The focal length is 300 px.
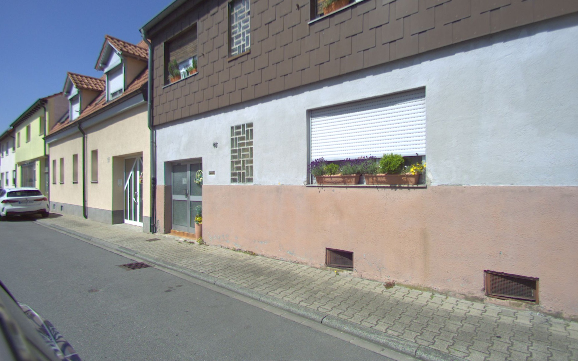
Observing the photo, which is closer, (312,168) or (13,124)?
(312,168)

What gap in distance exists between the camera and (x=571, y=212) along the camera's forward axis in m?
3.06

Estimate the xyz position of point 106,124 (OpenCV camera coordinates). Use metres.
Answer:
(-6.81, -2.02, 11.47)

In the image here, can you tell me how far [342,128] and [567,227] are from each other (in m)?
2.99

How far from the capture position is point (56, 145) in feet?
54.9

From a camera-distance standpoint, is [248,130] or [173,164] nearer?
[248,130]

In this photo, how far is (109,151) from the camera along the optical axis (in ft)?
36.9

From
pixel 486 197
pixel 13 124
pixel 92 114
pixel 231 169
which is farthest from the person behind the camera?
pixel 13 124

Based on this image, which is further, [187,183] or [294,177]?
[187,183]

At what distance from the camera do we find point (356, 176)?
463cm

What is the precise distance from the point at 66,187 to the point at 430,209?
56.2 feet

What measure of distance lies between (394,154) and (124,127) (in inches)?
366

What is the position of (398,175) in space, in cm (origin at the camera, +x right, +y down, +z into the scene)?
(158, -5, 418)

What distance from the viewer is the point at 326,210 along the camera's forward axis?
16.3 ft

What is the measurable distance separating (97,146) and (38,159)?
39.5ft

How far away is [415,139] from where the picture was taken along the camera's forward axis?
13.7 feet

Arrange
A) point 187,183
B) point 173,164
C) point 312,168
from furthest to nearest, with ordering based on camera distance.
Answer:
point 173,164 → point 187,183 → point 312,168

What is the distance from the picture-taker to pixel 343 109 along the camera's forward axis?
4954mm

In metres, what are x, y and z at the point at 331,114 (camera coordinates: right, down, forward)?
(0.79, -1.07, 5.08)

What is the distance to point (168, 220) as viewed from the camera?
28.7ft

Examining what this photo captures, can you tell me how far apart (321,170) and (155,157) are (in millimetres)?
5978

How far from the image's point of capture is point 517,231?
3.33 m

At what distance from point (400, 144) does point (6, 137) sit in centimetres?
3650
